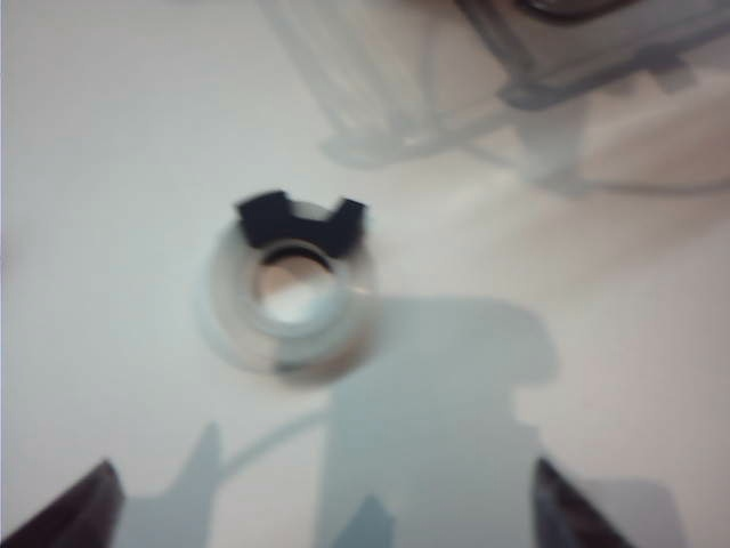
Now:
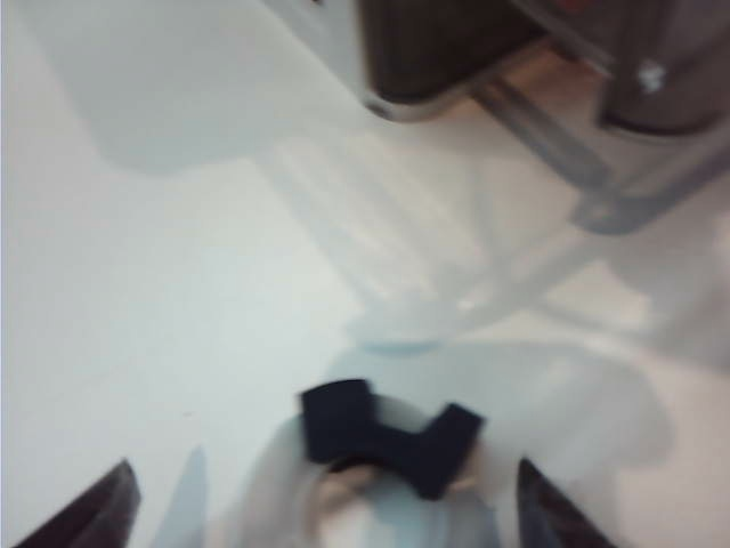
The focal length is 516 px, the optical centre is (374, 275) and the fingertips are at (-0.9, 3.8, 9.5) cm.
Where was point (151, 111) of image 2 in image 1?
out of view
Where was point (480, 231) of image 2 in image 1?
[429, 90]
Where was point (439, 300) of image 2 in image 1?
[391, 135]
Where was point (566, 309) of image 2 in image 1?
[485, 151]
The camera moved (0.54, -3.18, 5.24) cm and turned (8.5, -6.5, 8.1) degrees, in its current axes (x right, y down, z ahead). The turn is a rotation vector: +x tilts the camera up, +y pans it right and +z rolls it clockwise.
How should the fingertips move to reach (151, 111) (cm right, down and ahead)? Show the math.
Match in image 1: out of view, so can't triangulate
Estimated depth ≈ 18.9 cm
Right of the camera = (x - centre x) × depth / focal length = (151 - 374) × 18.9 / 516 = -8.2 cm
Down from the camera = (y - centre y) × depth / focal length = (111 - 275) × 18.9 / 516 = -6.0 cm
Offset = (right, down, depth) - fingertips = (-8.2, -6.0, 18.9) - (-0.9, 3.8, 9.5) = (-7.3, -9.8, 9.4) cm
If I closed now, would that point be between the fingertips? no
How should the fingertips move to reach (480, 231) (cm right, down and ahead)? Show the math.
Match in image 1: (429, 90)
Lens distortion: small
Without the rotation = (429, 90) rotated by (-8.5, 6.5, -8.1) degrees = (465, 161)
Shift in y = 161 - 231 = -70 px
Pixels from centre = 161 - 275 = -114 px
Depth = (focal length × move down - pixels from centre × move ahead) / shift = (516 × (-3.18) - (-114) × 5.24) / (-70) = (-1640.88 - (-597.36)) / (-70) = -1043.52 / (-70) = 14.9 cm
Right of the camera = (x - centre x) × depth / focal length = (480 - 374) × 14.9 / 516 = 3.1 cm
Down from the camera = (y - centre y) × depth / focal length = (231 - 275) × 14.9 / 516 = -1.3 cm
Offset = (right, down, depth) - fingertips = (3.1, -1.3, 14.9) - (-0.9, 3.8, 9.5) = (4.0, -5.1, 5.4) cm
If I closed now, would that point be between the fingertips? no
